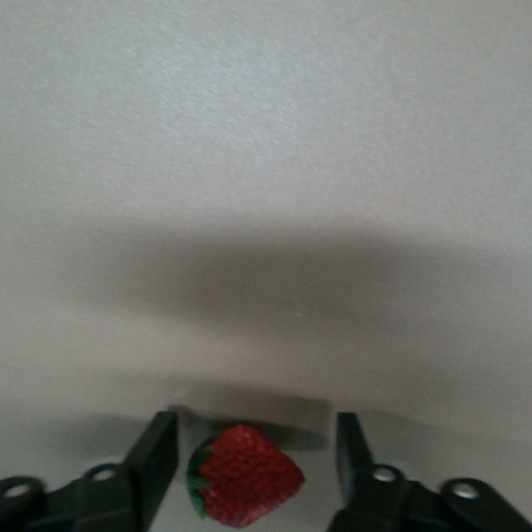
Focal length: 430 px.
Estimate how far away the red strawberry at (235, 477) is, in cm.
13.8
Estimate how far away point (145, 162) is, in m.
0.137
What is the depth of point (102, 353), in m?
0.150
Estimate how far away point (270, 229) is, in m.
0.142
